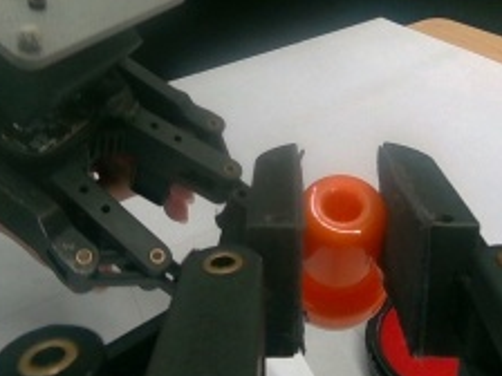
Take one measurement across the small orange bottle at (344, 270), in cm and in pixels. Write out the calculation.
Actual size ≈ 3.1 cm
Edges: (344, 175), (344, 327)
Size in pixels = 327 - 175 = 152 px
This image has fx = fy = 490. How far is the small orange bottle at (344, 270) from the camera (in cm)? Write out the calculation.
Depth = focal length * actual size / size in pixels = 490 * 3.1 / 152 = 10.0 cm
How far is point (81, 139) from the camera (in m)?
0.172
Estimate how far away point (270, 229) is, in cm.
7.5
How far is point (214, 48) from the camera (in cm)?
69.5
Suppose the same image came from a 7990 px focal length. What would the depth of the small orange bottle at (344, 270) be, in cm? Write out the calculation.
Depth = focal length * actual size / size in pixels = 7990 * 3.1 / 152 = 163.0 cm
